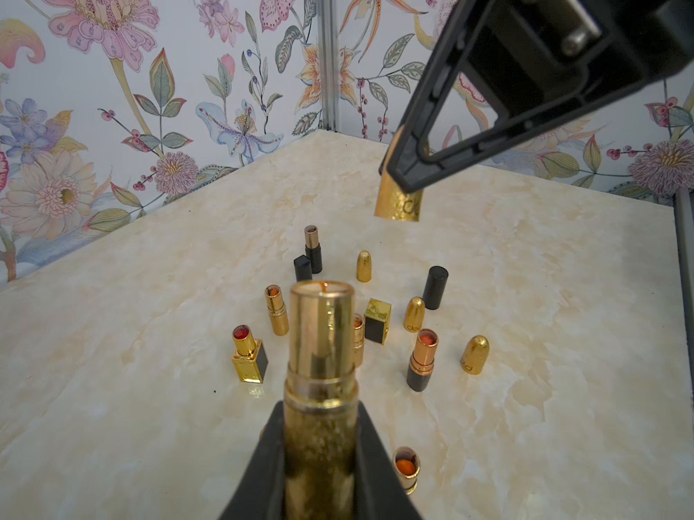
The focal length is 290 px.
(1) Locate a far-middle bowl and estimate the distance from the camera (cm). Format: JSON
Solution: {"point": null, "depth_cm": null}
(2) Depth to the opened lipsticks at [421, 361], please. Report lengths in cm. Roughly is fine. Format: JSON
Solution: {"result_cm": 26}
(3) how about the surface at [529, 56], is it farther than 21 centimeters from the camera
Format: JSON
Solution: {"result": false}
